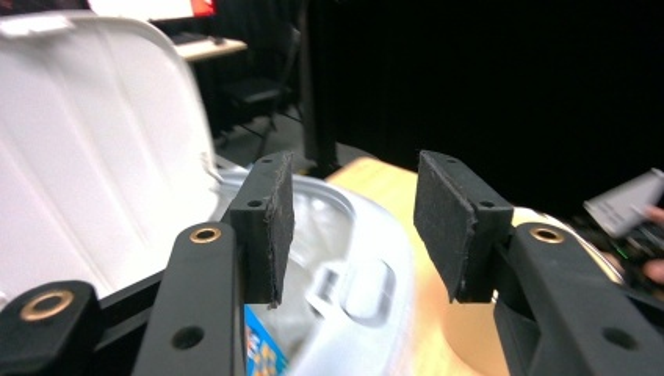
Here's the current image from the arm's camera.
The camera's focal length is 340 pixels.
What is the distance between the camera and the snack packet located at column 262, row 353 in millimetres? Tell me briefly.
Depth: 290 mm.
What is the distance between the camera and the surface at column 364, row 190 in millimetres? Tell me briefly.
Depth: 691 mm.
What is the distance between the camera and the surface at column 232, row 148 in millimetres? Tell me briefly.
Depth: 2260 mm.
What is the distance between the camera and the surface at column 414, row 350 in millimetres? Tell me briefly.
Depth: 402 mm.
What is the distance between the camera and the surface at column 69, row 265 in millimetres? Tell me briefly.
Depth: 173 mm.
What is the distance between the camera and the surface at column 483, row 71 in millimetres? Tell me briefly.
Depth: 1113 mm.
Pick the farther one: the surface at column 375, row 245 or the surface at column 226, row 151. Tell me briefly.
The surface at column 226, row 151, it's more distant.
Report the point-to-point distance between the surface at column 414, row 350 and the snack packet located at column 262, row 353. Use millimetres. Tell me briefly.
My estimate is 201 mm.
